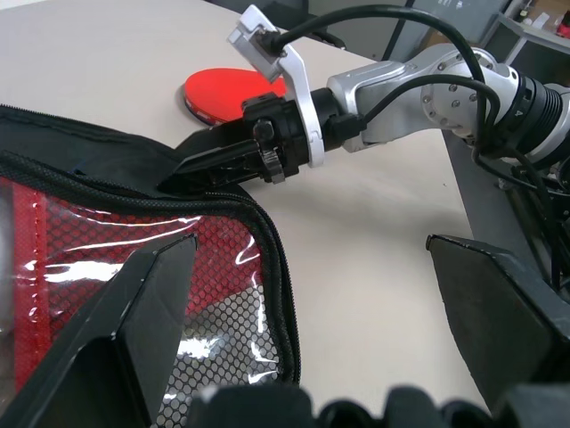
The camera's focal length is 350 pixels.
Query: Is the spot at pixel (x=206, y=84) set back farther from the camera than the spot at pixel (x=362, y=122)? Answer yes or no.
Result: yes
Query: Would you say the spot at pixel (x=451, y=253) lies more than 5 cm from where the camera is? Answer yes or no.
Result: yes
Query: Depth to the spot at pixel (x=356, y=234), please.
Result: 29.2 cm
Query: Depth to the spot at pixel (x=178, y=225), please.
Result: 22.0 cm
